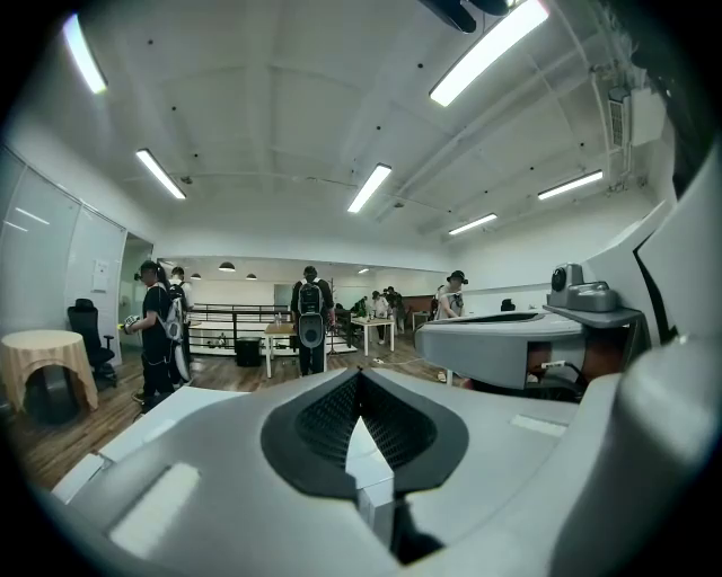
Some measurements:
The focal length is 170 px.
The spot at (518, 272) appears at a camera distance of 342.6 cm.
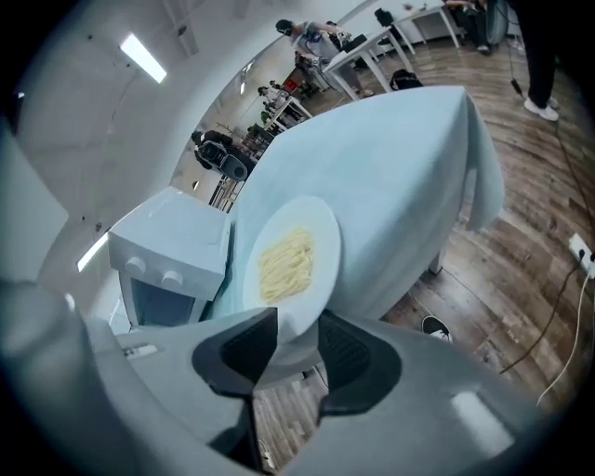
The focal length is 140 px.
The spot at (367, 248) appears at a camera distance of 9.0 cm.
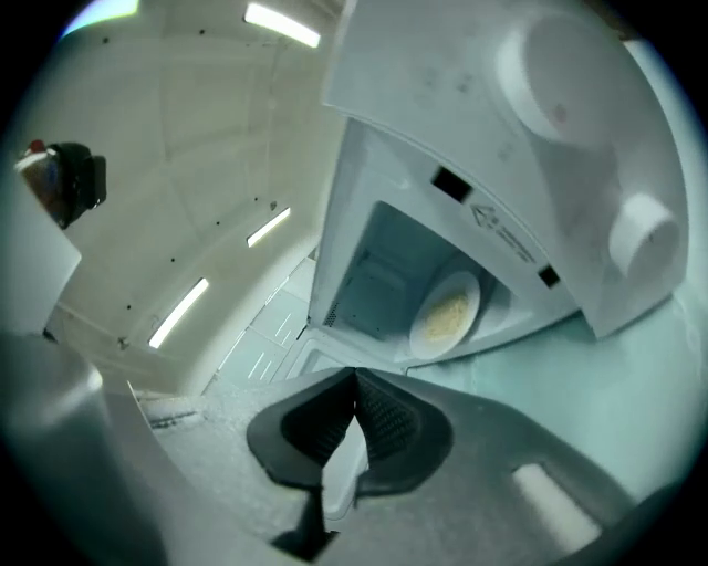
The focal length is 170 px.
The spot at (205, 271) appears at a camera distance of 253.8 cm.
